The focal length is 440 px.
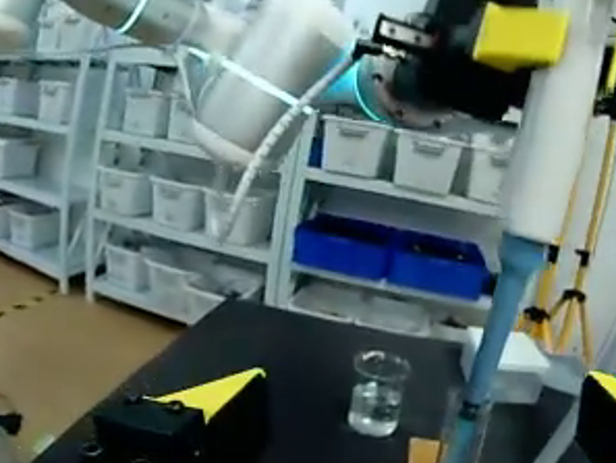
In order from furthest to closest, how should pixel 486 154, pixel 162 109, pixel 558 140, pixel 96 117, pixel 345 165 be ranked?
pixel 96 117
pixel 162 109
pixel 345 165
pixel 486 154
pixel 558 140

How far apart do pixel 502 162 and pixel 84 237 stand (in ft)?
8.20

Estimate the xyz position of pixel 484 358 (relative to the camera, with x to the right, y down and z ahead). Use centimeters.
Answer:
(7.3, 5.5, 17.1)

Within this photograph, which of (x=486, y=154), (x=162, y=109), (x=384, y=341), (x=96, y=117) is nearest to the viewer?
(x=384, y=341)

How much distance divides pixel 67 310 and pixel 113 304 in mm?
302

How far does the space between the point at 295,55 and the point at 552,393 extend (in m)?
0.59

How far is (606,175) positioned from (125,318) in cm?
260.5

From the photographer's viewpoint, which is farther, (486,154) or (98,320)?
(98,320)

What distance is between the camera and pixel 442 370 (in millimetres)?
635

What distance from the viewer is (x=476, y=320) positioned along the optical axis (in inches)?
85.83

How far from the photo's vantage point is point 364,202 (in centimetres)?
244.3

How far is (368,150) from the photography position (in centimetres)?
180.0

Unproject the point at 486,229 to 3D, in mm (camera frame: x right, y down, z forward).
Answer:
(977, -11, 2273)

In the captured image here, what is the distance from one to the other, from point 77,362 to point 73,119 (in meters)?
1.27

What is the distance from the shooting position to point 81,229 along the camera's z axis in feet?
8.43

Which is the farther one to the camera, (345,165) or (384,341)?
(345,165)

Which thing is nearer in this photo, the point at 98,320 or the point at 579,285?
the point at 579,285

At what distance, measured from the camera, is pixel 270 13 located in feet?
1.14

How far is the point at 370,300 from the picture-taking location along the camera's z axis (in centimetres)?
222.6

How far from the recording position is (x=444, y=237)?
7.625ft

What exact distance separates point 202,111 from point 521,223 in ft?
1.01

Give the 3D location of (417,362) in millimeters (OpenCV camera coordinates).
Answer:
(167, 209, 659)

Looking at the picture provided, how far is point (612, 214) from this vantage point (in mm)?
2052
